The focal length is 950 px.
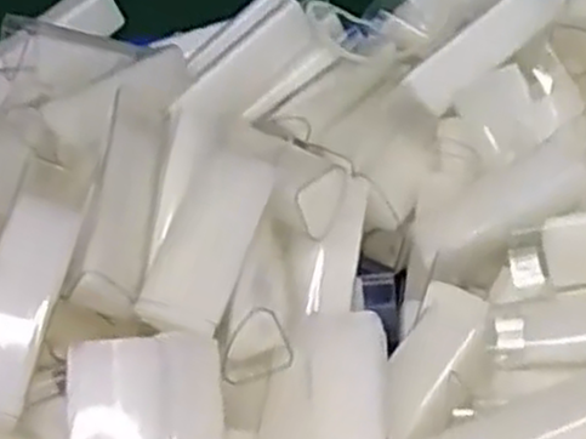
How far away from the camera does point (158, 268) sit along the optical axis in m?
0.254

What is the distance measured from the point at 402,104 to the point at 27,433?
167mm

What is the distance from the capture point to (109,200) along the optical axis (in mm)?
256

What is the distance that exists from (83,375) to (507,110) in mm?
155

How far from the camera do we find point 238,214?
26.6cm

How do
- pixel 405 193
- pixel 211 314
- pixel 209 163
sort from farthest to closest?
pixel 405 193 → pixel 209 163 → pixel 211 314

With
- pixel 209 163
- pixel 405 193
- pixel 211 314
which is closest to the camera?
pixel 211 314

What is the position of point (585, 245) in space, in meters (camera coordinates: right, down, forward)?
(0.084, 0.008, 0.271)

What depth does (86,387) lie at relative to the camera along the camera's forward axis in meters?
0.218

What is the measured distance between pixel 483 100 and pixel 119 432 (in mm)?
156

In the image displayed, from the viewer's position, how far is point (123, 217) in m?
0.258

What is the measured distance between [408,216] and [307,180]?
0.047 m

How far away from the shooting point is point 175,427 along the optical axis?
0.720ft

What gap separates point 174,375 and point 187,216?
54 mm

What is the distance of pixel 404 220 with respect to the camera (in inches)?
11.85

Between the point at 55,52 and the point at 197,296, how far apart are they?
12.5 centimetres

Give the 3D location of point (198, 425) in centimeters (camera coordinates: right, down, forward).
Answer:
(-2.3, 4.9, 22.6)

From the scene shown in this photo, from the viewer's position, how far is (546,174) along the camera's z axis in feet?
0.905

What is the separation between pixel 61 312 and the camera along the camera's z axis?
246mm

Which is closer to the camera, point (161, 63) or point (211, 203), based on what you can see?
point (211, 203)

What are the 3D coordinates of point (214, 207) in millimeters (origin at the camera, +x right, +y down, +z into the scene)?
(-22, -3, 267)

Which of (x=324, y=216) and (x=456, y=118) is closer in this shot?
(x=324, y=216)

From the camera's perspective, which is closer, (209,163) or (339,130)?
(209,163)
